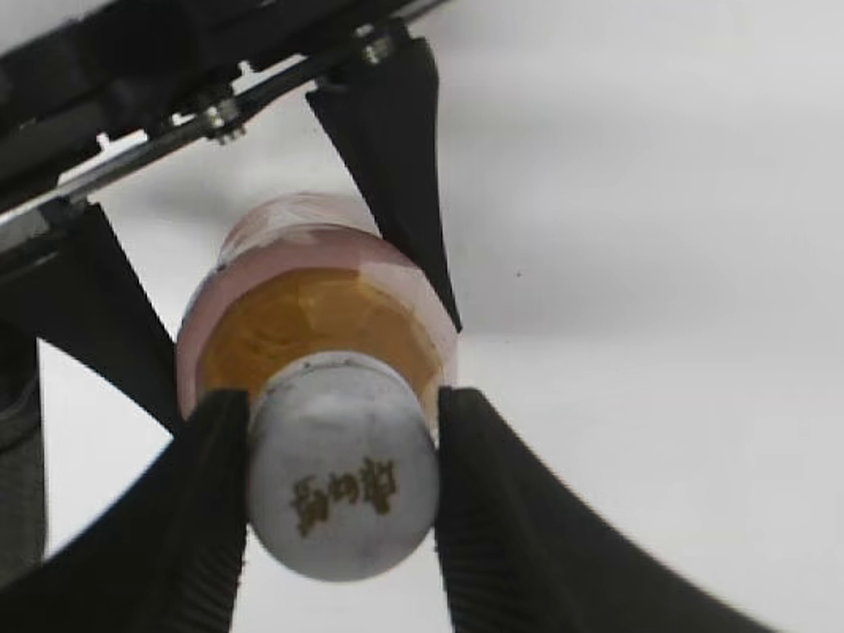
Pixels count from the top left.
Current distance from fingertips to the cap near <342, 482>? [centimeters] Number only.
1.6
